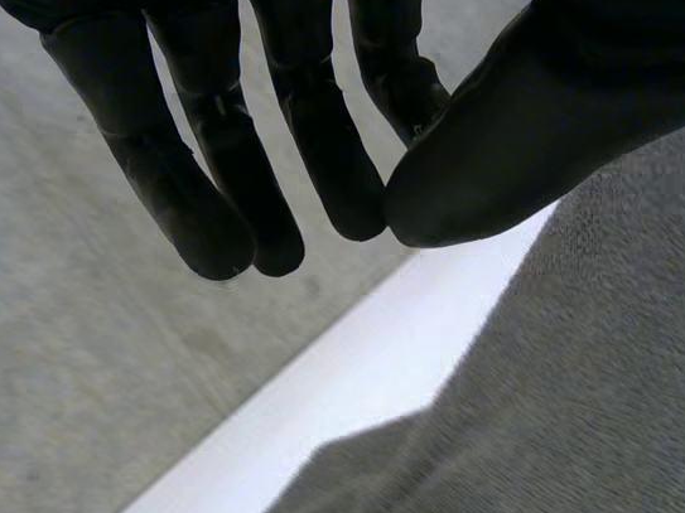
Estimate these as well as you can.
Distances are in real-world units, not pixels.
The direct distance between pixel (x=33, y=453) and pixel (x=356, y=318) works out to 0.44 metres.
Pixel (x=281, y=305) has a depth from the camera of 0.74 metres.
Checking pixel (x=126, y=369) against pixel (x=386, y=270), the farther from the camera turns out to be pixel (x=386, y=270).
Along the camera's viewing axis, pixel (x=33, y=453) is 0.56 metres out.
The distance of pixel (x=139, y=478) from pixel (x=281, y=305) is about 0.29 metres.
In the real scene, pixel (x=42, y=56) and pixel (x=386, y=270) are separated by 0.56 metres, point to point.
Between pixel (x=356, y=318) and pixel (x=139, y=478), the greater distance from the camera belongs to pixel (x=356, y=318).
